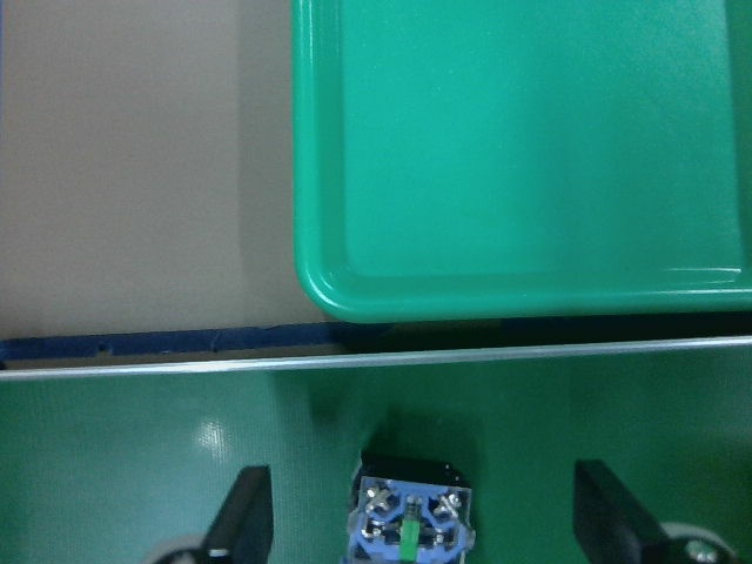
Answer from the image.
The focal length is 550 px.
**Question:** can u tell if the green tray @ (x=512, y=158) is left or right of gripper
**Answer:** right

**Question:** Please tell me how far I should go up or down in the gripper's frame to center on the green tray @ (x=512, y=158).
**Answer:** up by 10.5 centimetres

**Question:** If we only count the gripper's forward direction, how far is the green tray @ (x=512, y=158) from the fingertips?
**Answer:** ~11.1 centimetres

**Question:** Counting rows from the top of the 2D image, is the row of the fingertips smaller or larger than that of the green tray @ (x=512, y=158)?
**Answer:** larger

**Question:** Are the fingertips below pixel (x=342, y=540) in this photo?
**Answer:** no

